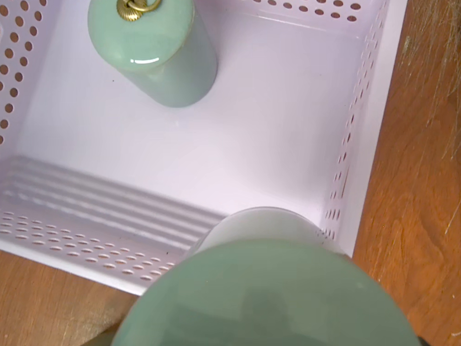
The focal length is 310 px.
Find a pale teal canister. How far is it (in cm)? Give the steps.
Location: (158, 47)
Edges: (101, 56), (199, 16)
Apparent size = √((199 − 101)² + (56 − 16)²) = 106 px
Real size ≈ 7.4 cm
Depth = focal length × real size ÷ apparent size = 310 × 7.4 ÷ 106 = 21.6 cm
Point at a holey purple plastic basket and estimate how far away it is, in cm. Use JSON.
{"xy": [84, 178], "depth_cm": 29.8}
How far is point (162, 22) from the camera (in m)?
0.211
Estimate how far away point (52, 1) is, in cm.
30.4
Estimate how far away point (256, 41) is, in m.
0.296
